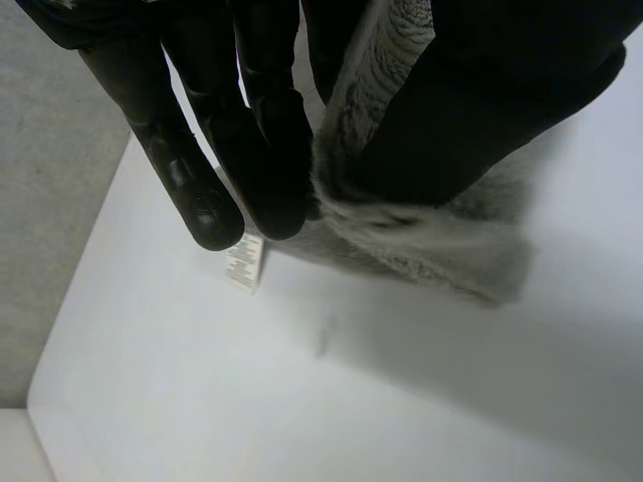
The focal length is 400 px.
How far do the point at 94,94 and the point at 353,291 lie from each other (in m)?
0.624

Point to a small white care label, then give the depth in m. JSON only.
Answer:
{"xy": [245, 264], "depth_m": 0.325}

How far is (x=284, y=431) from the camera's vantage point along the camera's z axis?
0.241 meters

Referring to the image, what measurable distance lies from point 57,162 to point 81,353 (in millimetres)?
309

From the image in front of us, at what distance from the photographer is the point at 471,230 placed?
0.621 ft

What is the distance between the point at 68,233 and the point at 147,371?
38.2cm

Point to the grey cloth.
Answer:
(402,232)

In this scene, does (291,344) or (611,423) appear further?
(291,344)

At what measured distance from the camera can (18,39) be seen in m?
0.567

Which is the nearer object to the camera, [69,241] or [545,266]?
[545,266]

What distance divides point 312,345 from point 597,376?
15.0 centimetres

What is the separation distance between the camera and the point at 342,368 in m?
0.228

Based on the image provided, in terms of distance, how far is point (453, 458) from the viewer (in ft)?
0.566

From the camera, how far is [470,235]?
189 mm

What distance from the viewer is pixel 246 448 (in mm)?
257

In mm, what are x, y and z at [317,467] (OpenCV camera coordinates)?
(-3, 124, 217)

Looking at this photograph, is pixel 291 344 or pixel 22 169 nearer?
pixel 291 344

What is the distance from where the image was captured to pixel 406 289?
21.5 cm

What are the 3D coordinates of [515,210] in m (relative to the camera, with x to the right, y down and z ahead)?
(0.092, -0.016, 0.186)
